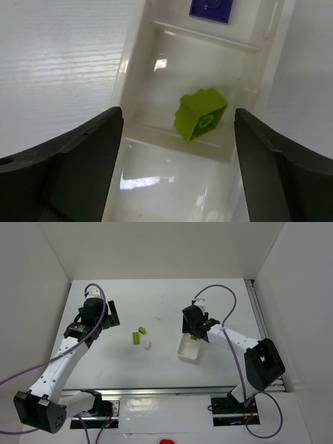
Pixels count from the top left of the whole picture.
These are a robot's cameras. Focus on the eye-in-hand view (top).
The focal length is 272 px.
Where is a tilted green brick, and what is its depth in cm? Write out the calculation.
Location: (201, 114)
Edge pixels: (173, 125), (225, 99)
Span in the image = √((225 - 173)² + (125 - 99)²) = 58 px
Actual span ≈ 4.1 cm
Distance = focal length · actual span / span in the image = 272 · 4.1 / 58 = 19.2 cm
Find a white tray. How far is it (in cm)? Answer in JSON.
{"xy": [139, 47], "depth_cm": 18.6}
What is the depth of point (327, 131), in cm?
23.6
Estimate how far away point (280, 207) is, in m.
0.07
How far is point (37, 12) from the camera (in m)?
0.23
